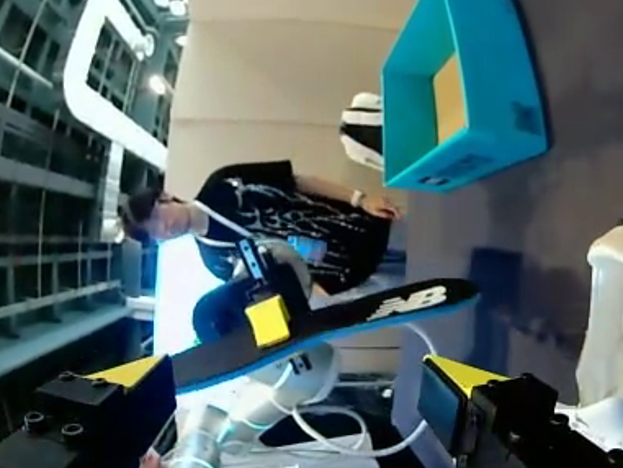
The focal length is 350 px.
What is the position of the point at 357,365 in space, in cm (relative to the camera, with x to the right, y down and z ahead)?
(31.7, 89.5, 221.8)

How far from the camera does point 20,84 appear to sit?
304.0 centimetres

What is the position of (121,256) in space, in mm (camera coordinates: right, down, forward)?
(-3627, 422, 5895)

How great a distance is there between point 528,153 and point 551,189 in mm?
62

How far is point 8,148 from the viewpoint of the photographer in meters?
3.191

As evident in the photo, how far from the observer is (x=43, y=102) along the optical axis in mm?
3613

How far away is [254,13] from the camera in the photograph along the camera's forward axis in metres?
1.989

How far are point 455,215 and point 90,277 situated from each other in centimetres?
672.4

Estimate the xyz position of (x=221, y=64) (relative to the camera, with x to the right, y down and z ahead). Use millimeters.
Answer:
(-577, -1106, 2002)

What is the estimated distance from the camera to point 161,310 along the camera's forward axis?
1766 millimetres

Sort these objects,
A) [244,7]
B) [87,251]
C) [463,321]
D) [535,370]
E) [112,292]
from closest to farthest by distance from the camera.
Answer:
1. [535,370]
2. [463,321]
3. [244,7]
4. [87,251]
5. [112,292]

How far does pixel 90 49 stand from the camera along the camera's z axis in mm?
3418

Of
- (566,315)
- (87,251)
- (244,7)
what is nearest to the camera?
(566,315)

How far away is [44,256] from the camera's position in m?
4.394

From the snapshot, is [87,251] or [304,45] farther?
[87,251]

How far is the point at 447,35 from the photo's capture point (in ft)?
1.872

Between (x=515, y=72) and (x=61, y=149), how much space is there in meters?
5.872

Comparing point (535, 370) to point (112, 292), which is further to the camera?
point (112, 292)

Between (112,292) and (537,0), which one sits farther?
(112,292)

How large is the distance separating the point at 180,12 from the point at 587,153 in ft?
21.667

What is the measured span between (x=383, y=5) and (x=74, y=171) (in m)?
5.264

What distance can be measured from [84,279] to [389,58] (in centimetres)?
661.7

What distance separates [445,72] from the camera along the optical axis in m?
0.684
